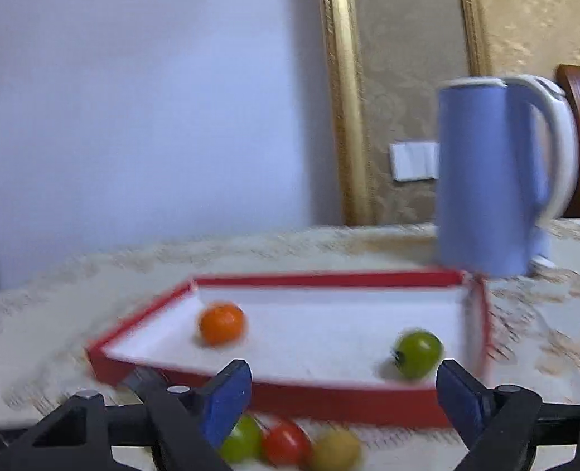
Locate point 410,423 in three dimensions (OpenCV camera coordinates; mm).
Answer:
(69, 110, 220)

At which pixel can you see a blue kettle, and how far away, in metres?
[497,180], 0.417 metres

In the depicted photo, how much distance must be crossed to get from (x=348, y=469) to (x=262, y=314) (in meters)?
0.249

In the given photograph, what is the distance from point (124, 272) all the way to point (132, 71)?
2.184 feet

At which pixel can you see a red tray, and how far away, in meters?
(293,392), 0.242 meters

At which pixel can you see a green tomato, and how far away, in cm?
[419, 353], 25.5 cm

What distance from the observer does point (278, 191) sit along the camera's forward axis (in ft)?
3.640

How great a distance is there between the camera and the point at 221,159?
3.617 ft

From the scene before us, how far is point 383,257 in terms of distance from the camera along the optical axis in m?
0.578

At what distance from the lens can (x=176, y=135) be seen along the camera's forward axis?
1096 millimetres

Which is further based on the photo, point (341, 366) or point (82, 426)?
point (341, 366)

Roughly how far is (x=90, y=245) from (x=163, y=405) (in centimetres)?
123.3

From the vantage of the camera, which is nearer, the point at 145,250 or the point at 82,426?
the point at 82,426

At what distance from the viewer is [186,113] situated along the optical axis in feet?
3.556

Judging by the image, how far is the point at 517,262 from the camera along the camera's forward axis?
0.425 metres

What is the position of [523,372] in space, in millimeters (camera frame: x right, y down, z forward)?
(165, 97, 252)

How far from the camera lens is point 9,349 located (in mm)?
427

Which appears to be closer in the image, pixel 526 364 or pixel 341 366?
pixel 526 364

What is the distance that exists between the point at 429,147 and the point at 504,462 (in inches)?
38.88

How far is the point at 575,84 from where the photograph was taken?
87.9cm
